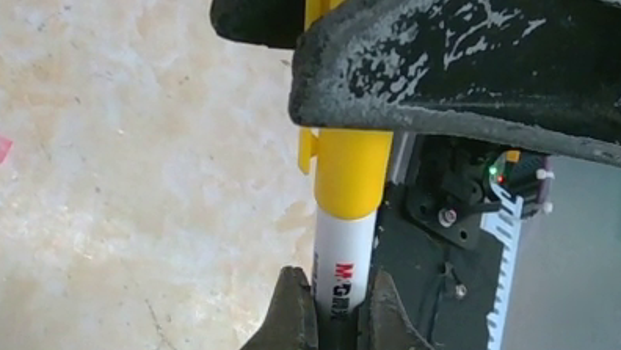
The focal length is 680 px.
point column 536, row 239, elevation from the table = 0.0 centimeters
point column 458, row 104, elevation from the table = 29.2 centimeters
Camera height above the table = 35.3 centimeters
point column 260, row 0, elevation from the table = 28.8 centimeters
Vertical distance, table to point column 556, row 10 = 30.4 centimeters
